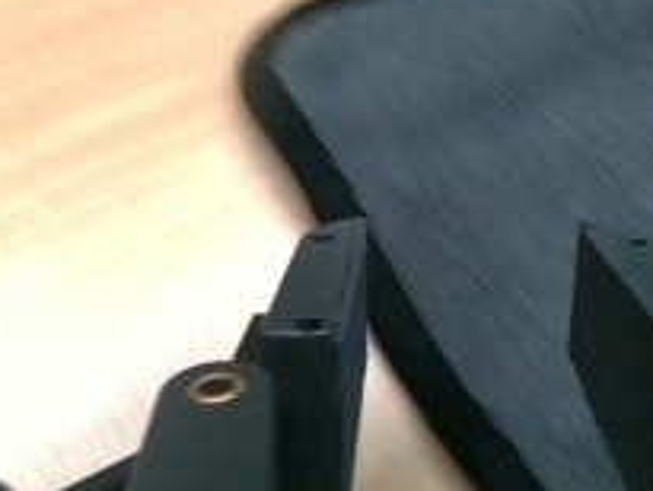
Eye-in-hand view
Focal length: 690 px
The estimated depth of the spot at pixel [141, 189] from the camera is 15.6 centimeters.
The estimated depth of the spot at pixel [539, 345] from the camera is 14.0 centimeters.
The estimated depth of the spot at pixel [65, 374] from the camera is 13.4 centimeters.
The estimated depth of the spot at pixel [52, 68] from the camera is 17.4 centimeters.
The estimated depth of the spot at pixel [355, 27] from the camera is 18.7 centimeters.
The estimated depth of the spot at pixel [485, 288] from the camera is 14.7 centimeters.
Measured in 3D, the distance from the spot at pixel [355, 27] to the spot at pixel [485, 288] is 8.4 centimeters.
